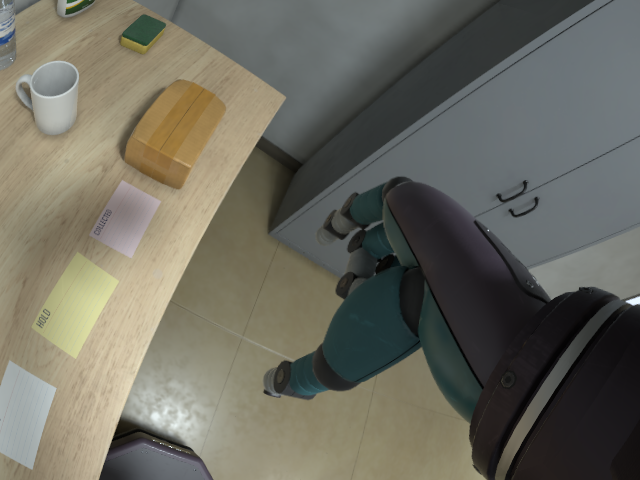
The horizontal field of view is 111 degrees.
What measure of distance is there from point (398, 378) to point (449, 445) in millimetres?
740

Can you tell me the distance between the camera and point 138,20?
1.686ft

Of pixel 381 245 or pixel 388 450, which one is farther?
pixel 388 450

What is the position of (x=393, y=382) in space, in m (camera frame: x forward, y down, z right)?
(1.761, 0.825, 0.426)

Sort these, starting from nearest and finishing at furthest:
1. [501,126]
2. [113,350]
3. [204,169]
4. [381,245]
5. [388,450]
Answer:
[381,245]
[113,350]
[204,169]
[501,126]
[388,450]

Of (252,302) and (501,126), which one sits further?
(252,302)

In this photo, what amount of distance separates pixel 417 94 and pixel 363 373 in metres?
1.078

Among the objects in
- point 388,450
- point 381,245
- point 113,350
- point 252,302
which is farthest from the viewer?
point 388,450

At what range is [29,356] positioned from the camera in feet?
0.952

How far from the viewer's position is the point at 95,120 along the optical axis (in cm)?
44.3

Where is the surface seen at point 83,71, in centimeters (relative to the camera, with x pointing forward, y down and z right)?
(44.7, -31.3, -43.9)

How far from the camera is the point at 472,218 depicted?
0.367 feet

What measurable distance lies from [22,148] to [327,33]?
1.165m

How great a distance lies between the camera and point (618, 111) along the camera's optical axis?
1.999ft

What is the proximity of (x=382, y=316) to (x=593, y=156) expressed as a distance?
1.096 m

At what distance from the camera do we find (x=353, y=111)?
1.441 meters

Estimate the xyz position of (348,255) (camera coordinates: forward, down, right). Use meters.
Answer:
(1.575, 0.074, 0.136)

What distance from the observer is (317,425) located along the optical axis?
1.406 m

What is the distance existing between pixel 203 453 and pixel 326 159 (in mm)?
1370

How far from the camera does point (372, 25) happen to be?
3.536 ft

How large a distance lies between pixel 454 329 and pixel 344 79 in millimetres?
1433

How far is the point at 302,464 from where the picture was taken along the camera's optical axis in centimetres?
128.5

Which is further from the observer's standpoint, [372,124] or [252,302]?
[252,302]
